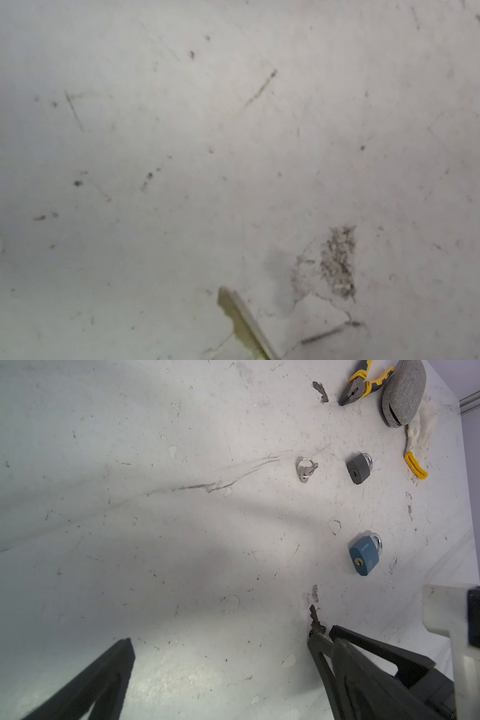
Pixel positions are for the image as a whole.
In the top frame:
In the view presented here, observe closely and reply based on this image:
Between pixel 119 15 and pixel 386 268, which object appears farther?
pixel 119 15

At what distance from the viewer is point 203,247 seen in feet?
0.360

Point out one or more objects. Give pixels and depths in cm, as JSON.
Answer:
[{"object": "small brass key", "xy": [254, 339], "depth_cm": 10.1}]

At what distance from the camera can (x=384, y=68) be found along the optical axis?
0.103m

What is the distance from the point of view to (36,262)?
0.124m

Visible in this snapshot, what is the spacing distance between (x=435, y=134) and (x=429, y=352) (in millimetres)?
56

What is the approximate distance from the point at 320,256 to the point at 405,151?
0.118 ft

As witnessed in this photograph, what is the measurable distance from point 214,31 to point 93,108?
4.1 centimetres

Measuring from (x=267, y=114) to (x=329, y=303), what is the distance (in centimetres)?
5.3

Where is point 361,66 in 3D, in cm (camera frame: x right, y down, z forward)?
(3.5, -3.0, 10.5)

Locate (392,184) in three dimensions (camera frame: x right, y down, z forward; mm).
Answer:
(42, 1, 97)

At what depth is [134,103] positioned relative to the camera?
0.405 ft

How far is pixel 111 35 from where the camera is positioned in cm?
12.9

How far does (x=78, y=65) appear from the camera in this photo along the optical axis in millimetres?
131

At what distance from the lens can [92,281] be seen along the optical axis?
118 mm

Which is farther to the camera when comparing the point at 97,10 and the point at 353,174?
the point at 97,10

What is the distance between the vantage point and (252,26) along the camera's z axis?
0.117 meters
